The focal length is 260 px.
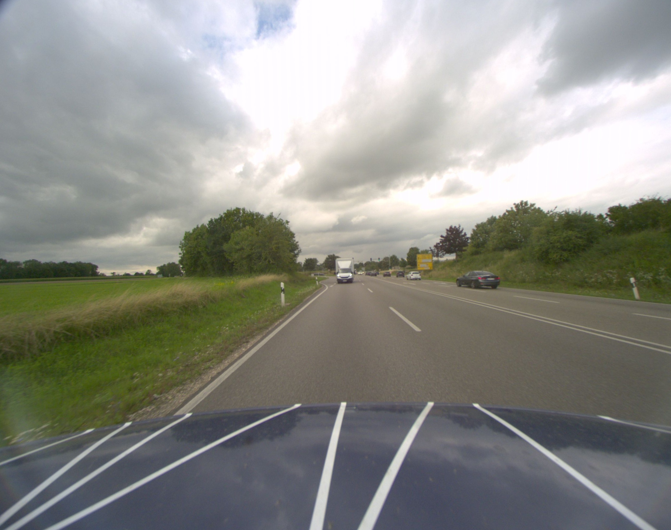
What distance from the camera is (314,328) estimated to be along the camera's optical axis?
7.39m

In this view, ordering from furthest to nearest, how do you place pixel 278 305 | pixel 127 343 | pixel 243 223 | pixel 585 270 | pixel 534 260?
pixel 243 223 → pixel 534 260 → pixel 585 270 → pixel 278 305 → pixel 127 343

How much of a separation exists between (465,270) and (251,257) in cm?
3129

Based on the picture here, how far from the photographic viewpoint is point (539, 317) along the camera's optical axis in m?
8.37

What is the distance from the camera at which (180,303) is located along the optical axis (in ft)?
30.5

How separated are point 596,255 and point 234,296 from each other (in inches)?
1005

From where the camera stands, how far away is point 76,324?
5962 mm

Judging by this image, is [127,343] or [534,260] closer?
[127,343]

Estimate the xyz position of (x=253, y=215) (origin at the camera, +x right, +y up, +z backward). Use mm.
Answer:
(-13005, 7750, -41695)

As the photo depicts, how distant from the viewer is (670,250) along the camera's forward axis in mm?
15080

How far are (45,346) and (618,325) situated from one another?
13485 mm

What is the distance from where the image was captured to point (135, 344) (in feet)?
20.5

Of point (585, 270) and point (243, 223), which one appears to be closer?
point (585, 270)

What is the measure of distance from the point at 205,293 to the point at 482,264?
36.1 m

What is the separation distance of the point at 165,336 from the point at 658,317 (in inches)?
594

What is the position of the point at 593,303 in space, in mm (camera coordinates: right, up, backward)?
(11638, -1753, -11187)

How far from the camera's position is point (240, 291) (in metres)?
14.1

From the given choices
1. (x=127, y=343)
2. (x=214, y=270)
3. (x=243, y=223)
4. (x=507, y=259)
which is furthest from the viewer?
(x=214, y=270)

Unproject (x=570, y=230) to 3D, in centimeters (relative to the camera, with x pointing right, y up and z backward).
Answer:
(1999, 290, -2135)

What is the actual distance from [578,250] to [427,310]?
65.2 feet

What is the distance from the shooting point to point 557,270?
68.9 feet

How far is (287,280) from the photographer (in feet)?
86.7

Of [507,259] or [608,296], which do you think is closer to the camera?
[608,296]
